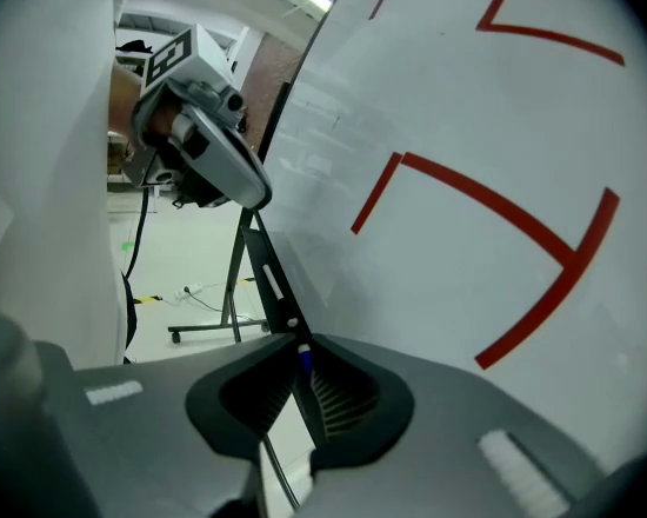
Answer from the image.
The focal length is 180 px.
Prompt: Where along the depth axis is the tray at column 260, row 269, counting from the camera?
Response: About 27.6 cm from the camera.

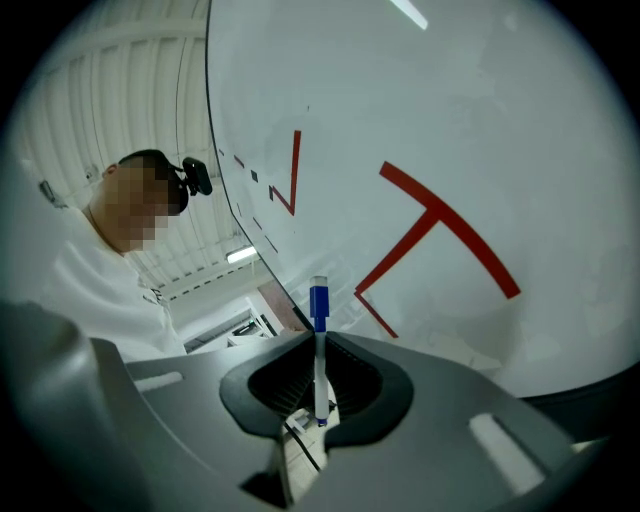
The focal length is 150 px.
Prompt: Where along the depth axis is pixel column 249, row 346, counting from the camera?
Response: About 7.3 cm from the camera.

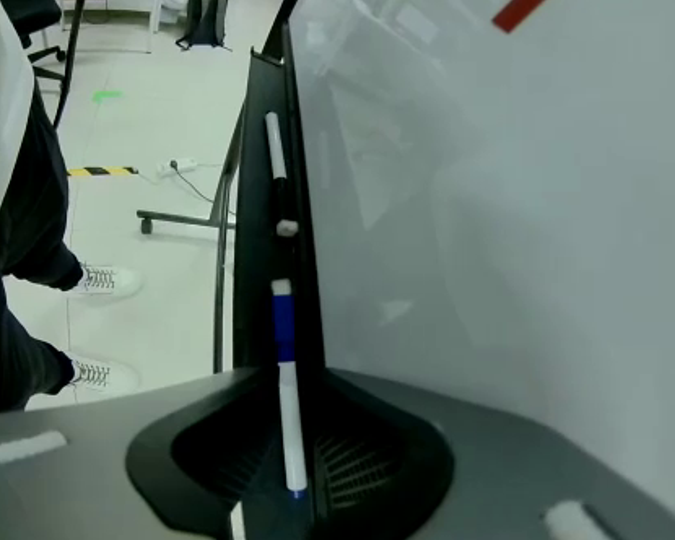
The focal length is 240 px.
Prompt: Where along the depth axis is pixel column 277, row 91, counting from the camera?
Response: About 19.5 cm from the camera.

